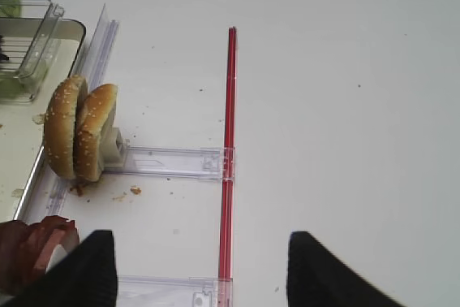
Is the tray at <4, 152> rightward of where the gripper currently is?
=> nope
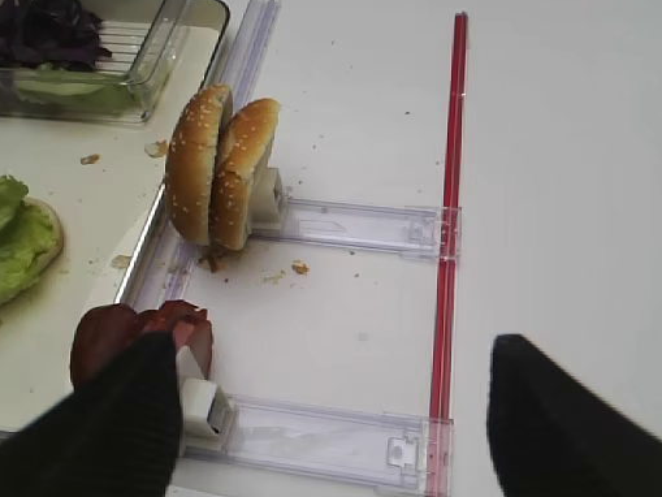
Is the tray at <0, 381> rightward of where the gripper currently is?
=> nope
